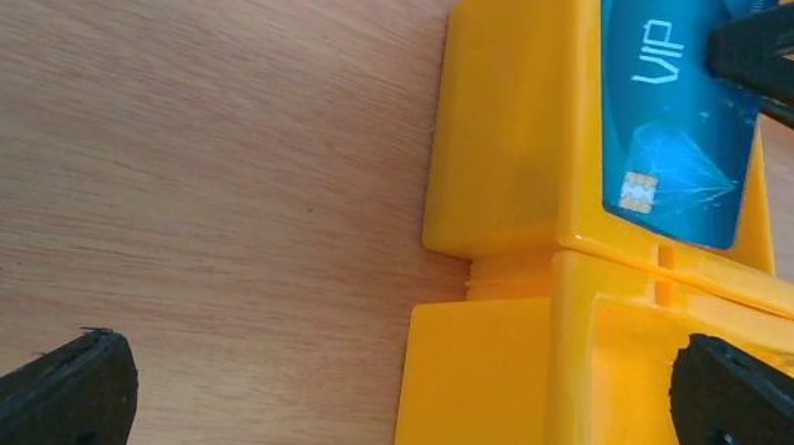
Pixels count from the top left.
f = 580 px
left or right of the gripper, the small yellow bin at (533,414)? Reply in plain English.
The lateral correction needed for the small yellow bin at (533,414) is to the right.
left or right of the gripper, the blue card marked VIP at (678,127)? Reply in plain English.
The lateral correction needed for the blue card marked VIP at (678,127) is to the right.
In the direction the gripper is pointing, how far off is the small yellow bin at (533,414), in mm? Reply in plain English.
Looking down the gripper's axis, the fingertips are behind the small yellow bin at (533,414) by 24mm.
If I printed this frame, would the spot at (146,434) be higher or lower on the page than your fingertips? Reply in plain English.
In the frame, the spot at (146,434) appears lower than the fingertips.
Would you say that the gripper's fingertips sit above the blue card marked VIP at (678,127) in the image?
No.
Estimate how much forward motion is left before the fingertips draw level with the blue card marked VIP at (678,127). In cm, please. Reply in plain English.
To be level with the blue card marked VIP at (678,127), the gripper must still advance 8.1cm.
